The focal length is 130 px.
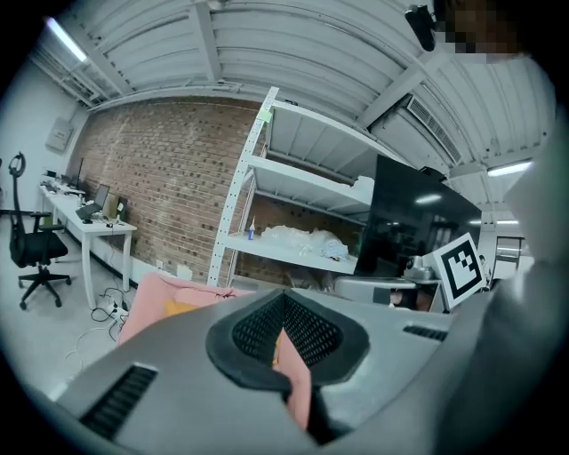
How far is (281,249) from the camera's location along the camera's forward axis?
658mm

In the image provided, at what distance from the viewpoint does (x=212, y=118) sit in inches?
47.18

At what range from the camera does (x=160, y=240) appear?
1.137 m

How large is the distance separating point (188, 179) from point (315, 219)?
1.396 m

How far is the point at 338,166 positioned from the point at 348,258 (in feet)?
2.919

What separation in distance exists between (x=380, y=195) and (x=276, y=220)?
916mm

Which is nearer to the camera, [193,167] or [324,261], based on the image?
[324,261]

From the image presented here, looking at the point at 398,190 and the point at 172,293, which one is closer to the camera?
the point at 172,293

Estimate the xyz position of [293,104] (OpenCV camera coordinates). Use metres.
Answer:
(0.110, -1.428, 1.254)

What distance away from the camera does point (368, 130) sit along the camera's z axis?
146.8 cm

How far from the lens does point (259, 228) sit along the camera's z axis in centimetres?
128.9

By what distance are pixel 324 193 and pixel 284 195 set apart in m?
0.470

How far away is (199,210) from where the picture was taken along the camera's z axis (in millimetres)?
1208

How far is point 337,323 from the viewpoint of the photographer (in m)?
0.059

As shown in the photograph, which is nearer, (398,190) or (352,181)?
(398,190)

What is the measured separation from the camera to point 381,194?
65.0 cm

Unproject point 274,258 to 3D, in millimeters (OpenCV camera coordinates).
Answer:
(-50, 160, 652)

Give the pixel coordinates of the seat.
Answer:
(156, 298)
